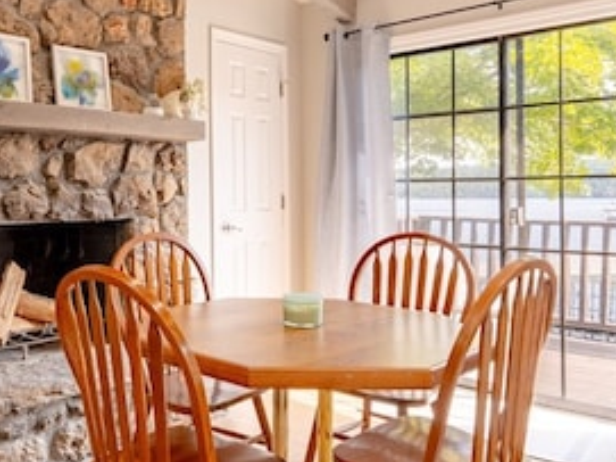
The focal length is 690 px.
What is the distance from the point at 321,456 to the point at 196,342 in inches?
24.3

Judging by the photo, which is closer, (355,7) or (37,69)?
(37,69)

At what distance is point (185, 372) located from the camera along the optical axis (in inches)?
58.0

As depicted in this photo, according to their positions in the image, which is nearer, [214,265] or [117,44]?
[117,44]

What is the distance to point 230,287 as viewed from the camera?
4033 millimetres

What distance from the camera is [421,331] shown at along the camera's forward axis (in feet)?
6.75

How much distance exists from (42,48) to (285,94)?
1.82 meters

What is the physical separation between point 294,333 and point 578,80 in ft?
8.02

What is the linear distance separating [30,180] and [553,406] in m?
2.80

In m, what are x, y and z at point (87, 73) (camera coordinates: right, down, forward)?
(-1.03, -0.73, 3.04)

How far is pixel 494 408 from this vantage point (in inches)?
65.3

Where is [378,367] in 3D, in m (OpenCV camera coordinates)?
(0.15, 0.31, 1.64)

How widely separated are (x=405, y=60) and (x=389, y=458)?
2.88 m

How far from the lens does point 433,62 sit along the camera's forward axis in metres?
4.10

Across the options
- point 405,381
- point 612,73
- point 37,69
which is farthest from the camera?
point 612,73

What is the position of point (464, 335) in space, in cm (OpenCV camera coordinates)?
(31, 21, 150)

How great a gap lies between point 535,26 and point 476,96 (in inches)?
18.6

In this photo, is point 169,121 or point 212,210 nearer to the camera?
point 169,121

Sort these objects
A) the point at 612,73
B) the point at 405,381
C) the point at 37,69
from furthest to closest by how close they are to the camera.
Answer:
the point at 612,73 → the point at 37,69 → the point at 405,381

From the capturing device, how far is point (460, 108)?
13.2ft

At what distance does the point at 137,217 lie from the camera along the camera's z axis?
10.9ft

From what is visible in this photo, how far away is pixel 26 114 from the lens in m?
2.60

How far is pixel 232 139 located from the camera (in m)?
4.05
